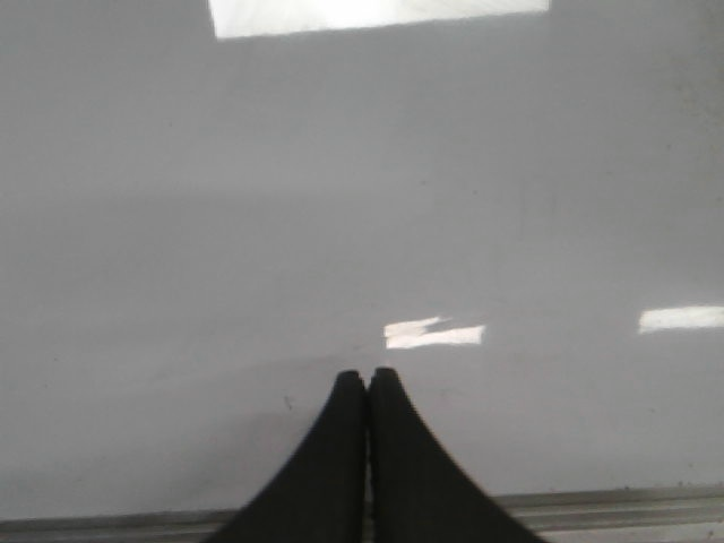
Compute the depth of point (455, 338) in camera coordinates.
Relative to the camera, point (455, 338) sits at a depth of 154 millimetres.
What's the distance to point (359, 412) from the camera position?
The depth at point (359, 412) is 93 millimetres.
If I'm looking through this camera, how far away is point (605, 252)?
Point (605, 252) sits 156 millimetres from the camera.
